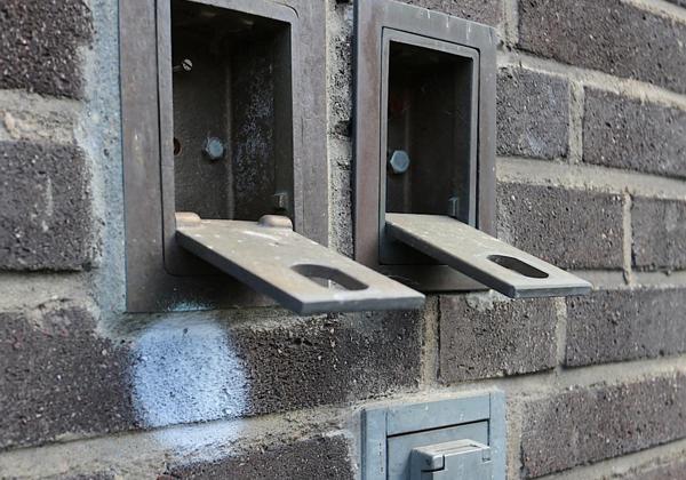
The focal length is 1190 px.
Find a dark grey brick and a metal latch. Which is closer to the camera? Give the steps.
Dark grey brick: pixel (330, 359), depth ~ 82.7 cm
Metal latch: pixel (290, 265), depth ~ 71.0 cm
Comparison: 71.0 < 82.7
Closer to the camera: metal latch
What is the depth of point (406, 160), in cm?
92.8
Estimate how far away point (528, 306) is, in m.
0.960
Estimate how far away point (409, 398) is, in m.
0.875
